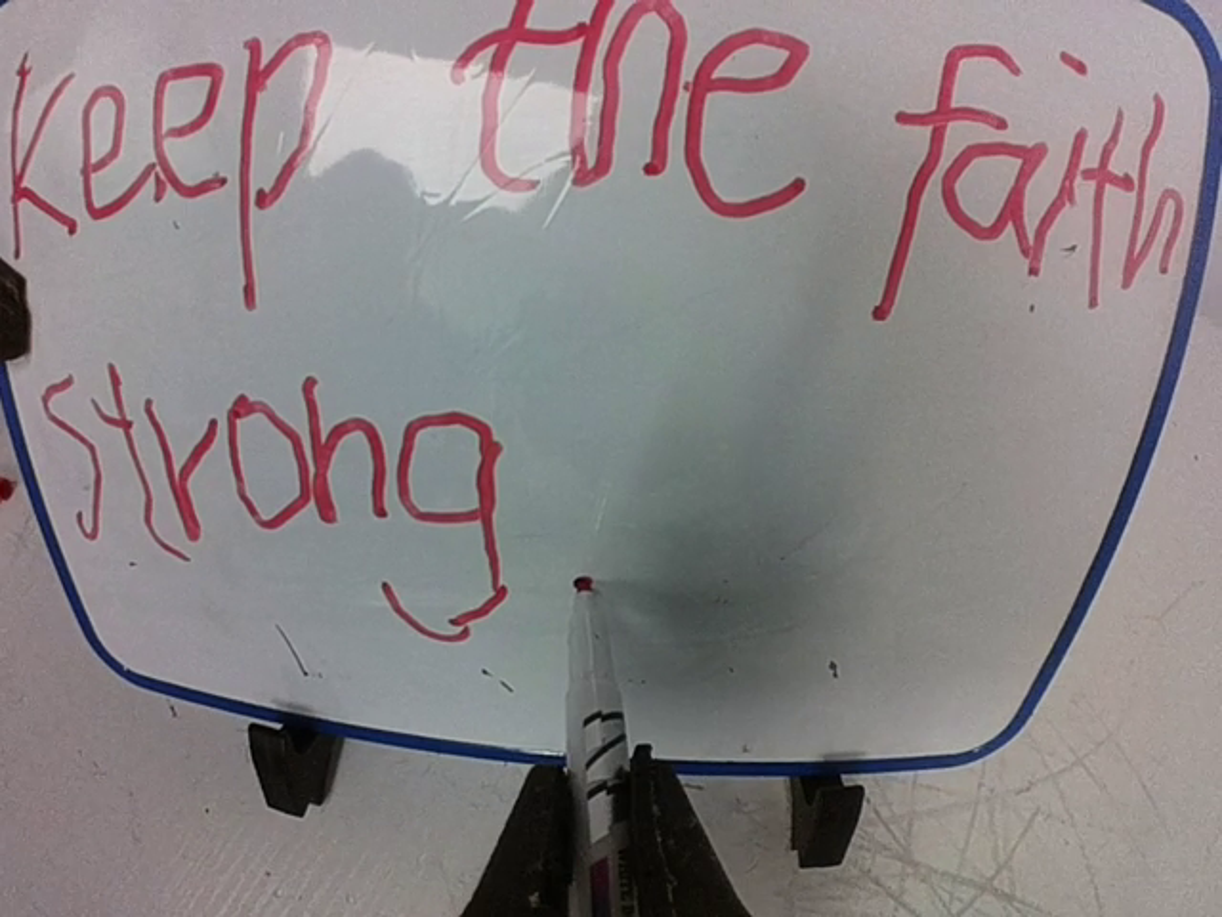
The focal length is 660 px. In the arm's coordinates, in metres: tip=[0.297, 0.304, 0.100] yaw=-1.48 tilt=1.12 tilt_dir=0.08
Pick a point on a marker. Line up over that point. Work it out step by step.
Marker: at (604, 893)
Going straight down, the gripper lands at: (610, 794)
Offset right in the picture ≈ -0.001 m
Offset up in the picture ≈ -0.016 m
Picture right, in the arm's axes = (cos(yaw), sin(yaw)) = (cos(-1.48), sin(-1.48)) = (0.091, -0.996)
Picture up, in the arm's axes = (-sin(yaw), cos(yaw)) = (0.996, 0.091)
Move = offset right * picture right + offset up * picture up = -0.001 * (0.091, -0.996) + (-0.016) * (0.996, 0.091) = (-0.016, 0.000) m
Target = tip + move = (0.297, 0.304) + (-0.016, 0.000) = (0.281, 0.304) m
Distance to move = sqrt((-0.016)^2 + 0.000^2) = 0.016 m
Lined up already (within 0.02 m)? 0.016 < 0.02, so yes
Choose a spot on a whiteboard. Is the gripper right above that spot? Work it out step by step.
Whiteboard: at (770, 319)
Going straight down, the gripper lands at: (610, 794)
Offset right in the picture ≈ 0.030 m
Offset up in the picture ≈ 0.074 m
Picture right, in the arm's axes = (cos(yaw), sin(yaw)) = (cos(-1.48), sin(-1.48)) = (0.091, -0.996)
Picture up, in the arm's axes = (-sin(yaw), cos(yaw)) = (0.996, 0.091)
Move = offset right * picture right + offset up * picture up = 0.030 * (0.091, -0.996) + 0.074 * (0.996, 0.091) = (0.076, -0.023) m
Target = tip + move = (0.297, 0.304) + (0.076, -0.023) = (0.373, 0.281) m
Distance to move = sqrt(0.076^2 + (-0.023)^2) = 0.079 m
Lined up (within 0.02 m)? 0.079 >= 0.02, so no
